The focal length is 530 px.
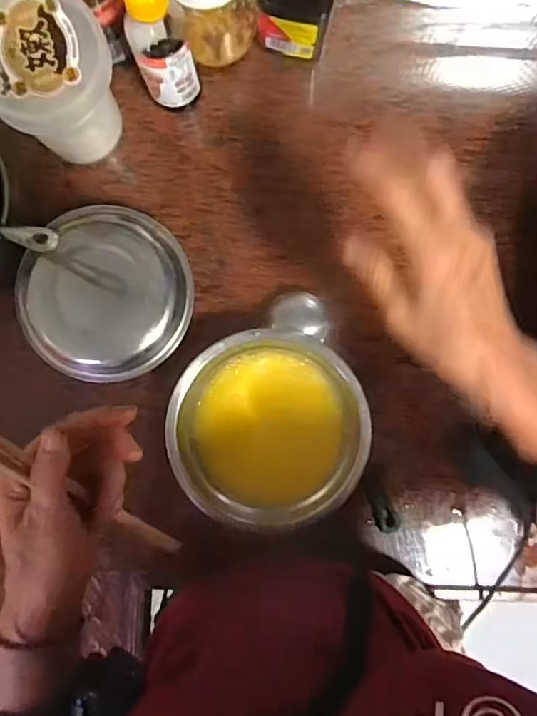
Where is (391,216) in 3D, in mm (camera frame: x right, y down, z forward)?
(66, -76, 284)

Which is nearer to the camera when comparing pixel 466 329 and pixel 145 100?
pixel 466 329

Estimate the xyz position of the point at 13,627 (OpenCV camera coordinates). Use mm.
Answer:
(-143, 152, 298)

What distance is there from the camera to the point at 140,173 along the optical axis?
526 millimetres

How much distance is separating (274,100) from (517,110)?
0.787 ft

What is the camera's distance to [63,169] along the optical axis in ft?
1.74

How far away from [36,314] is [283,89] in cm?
31.9

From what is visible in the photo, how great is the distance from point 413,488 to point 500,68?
1.403ft

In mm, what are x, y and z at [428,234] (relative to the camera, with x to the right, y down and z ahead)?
(86, -66, 283)

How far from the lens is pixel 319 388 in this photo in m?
0.49

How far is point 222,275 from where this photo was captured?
520mm

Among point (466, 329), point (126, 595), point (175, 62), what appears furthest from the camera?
point (126, 595)

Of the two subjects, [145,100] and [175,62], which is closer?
[175,62]

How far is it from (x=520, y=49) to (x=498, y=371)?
16.41 inches

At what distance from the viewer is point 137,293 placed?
542 millimetres

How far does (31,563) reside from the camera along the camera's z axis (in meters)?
0.29

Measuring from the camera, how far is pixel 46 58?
0.41 meters

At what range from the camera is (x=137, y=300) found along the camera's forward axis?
54.3 cm

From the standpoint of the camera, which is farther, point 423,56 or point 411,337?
point 423,56

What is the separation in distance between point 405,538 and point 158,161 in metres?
0.44

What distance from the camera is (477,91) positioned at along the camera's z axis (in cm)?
52.6

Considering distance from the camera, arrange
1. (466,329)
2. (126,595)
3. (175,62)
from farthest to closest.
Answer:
(126,595)
(175,62)
(466,329)

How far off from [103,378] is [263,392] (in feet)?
0.47
